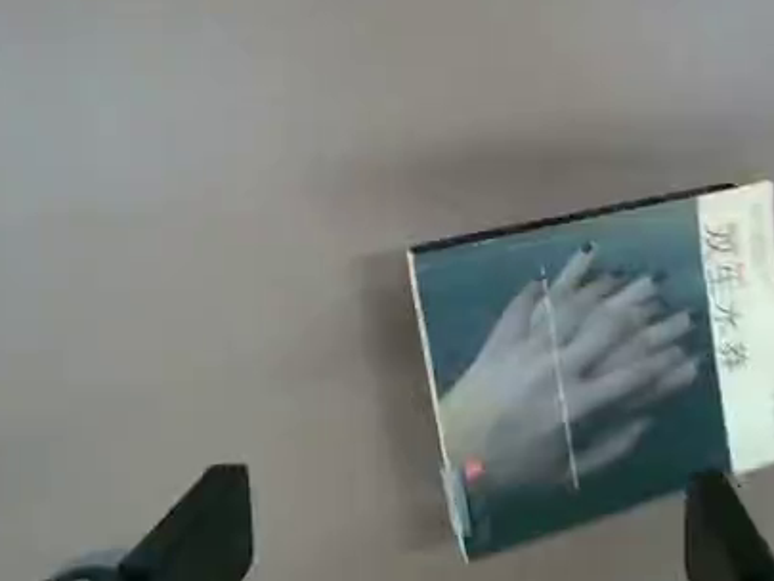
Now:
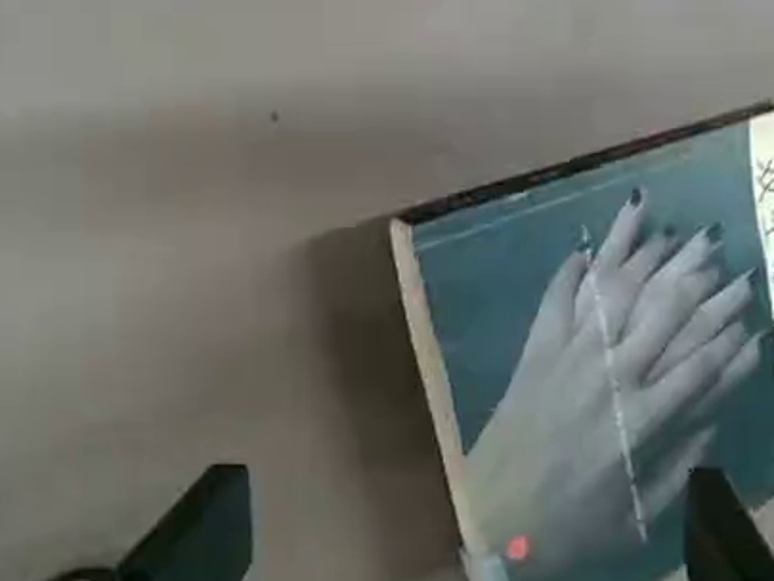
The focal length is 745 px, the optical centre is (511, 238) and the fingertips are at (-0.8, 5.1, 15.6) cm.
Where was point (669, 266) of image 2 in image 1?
[615, 298]
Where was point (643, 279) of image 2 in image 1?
[590, 305]
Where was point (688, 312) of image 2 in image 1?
[629, 333]
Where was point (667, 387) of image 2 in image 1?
[606, 384]
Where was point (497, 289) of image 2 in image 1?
[471, 300]
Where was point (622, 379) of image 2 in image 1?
[566, 372]
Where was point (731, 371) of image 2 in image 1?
[666, 382]
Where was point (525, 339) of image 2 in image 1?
[489, 335]
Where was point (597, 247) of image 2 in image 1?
[552, 279]
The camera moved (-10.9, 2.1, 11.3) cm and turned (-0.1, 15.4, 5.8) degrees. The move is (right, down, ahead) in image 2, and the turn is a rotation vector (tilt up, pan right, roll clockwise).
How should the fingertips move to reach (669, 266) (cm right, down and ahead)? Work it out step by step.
Same point in image 1: (615, 298)
Lens distortion: small
Corrected for the turn = (615, 298) rotated by (0.1, -15.4, -5.8) degrees = (419, 296)
Disparity in x = 419 - 669 = -250 px
Pixels from centre = 419 - 511 = -92 px
Depth = (focal length × move right - pixels from centre × move ahead) / disparity = (745 × (-10.9) - (-92) × 11.3) / (-250) = (-8120.5 - (-1039.6)) / (-250) = -7080.9 / (-250) = 28.3 cm
Right of the camera = (x - centre x) × depth / focal length = (669 - 511) × 28.3 / 745 = 6.0 cm
Down from the camera = (y - centre y) × depth / focal length = (266 - 238) × 28.3 / 745 = 1.1 cm
From the fingertips = (right, down, depth) - fingertips = (6.0, 1.1, 28.3) - (-0.8, 5.1, 15.6) = (6.8, -4.0, 12.7) cm
Between the fingers? no
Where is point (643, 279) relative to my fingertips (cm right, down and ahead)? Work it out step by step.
Same point in image 1: (590, 305)
Lens distortion: small
Corrected for the turn = (590, 305) rotated by (0.1, -15.4, -5.8) degrees = (395, 306)
Disparity in x = 395 - 643 = -248 px
Pixels from centre = 395 - 511 = -116 px
Depth = (focal length × move right - pixels from centre × move ahead) / disparity = (745 × (-10.9) - (-116) × 11.3) / (-248) = (-8120.5 - (-1310.8)) / (-248) = -6809.7 / (-248) = 27.5 cm
Right of the camera = (x - centre x) × depth / focal length = (643 - 511) × 27.5 / 745 = 4.9 cm
Down from the camera = (y - centre y) × depth / focal length = (279 - 238) × 27.5 / 745 = 1.5 cm
From the fingertips = (right, down, depth) - fingertips = (4.9, 1.5, 27.5) - (-0.8, 5.1, 15.6) = (5.7, -3.6, 11.9) cm
Between the fingers? no
